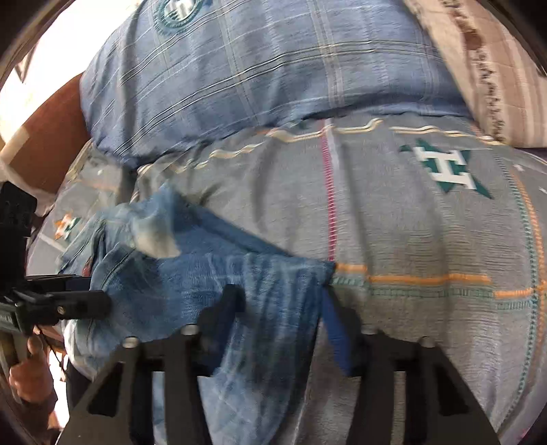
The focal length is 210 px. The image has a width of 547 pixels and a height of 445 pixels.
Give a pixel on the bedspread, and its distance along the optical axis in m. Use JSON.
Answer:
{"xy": [410, 222], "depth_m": 0.140}

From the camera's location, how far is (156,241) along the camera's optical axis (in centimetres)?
19.7

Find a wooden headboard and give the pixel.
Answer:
(44,137)

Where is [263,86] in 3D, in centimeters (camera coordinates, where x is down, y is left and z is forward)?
(-23.6, 2.1, 28.2)

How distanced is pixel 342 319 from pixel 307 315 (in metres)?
0.04

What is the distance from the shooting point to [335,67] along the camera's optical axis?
22.8 cm

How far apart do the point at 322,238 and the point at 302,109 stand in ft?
0.79

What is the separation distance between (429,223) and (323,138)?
0.17 metres

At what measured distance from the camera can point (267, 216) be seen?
197 mm

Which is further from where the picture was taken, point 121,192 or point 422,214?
point 121,192

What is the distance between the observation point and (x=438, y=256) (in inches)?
4.62

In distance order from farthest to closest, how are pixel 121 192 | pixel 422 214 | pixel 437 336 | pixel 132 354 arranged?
pixel 121 192 > pixel 422 214 > pixel 437 336 > pixel 132 354

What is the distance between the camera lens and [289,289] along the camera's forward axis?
0.13 meters

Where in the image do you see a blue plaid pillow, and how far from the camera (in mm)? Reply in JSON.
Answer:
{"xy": [256, 68], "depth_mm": 260}

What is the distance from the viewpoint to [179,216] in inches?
8.16

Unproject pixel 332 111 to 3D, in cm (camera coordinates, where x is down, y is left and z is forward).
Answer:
(-18.6, -8.4, 27.8)

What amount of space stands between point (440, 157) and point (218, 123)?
35.9cm

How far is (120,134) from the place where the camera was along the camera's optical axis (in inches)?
14.97

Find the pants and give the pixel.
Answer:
[188, 274]

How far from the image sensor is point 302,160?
231 mm
